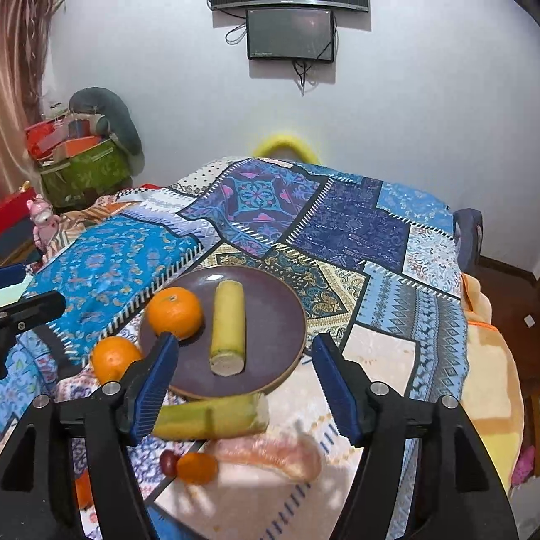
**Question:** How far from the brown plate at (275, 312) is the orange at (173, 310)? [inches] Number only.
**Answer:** 4.7

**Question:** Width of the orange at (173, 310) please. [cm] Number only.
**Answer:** 6.1

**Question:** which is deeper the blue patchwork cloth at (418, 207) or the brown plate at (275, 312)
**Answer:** blue patchwork cloth

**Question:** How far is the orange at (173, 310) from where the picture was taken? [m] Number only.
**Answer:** 0.264

